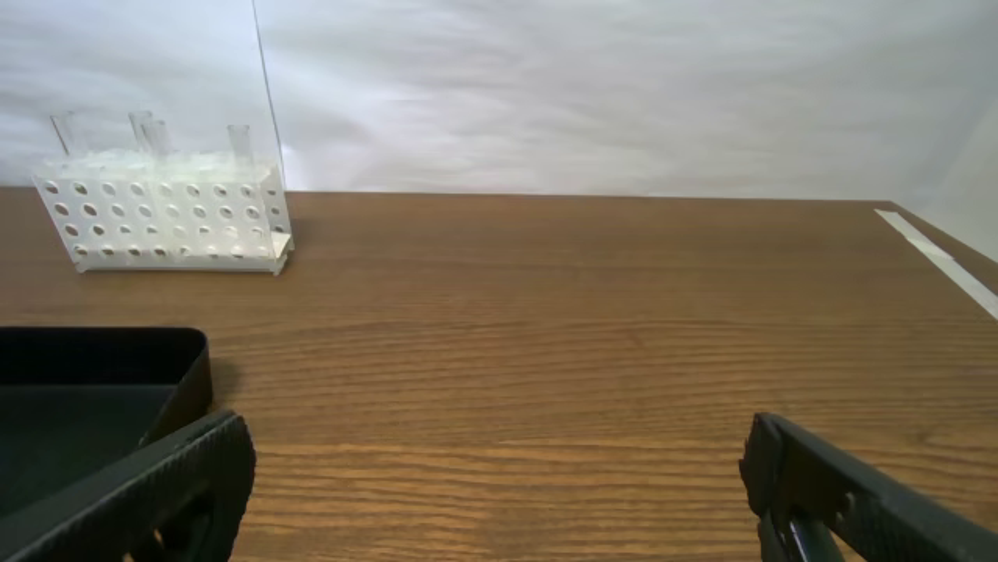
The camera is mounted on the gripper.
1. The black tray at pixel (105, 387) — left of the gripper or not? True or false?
True
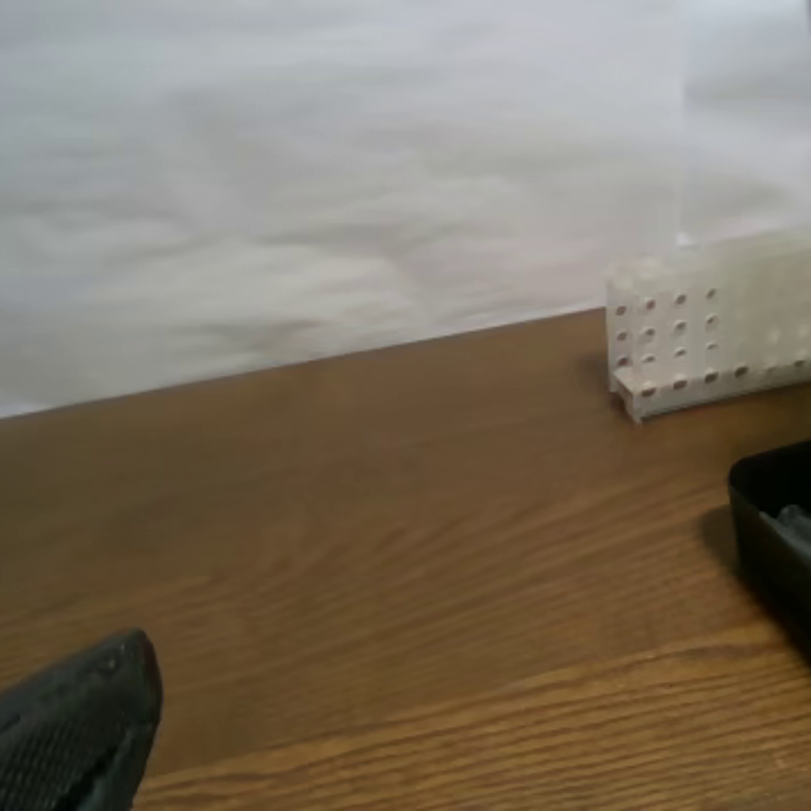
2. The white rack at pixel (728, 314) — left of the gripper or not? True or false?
False
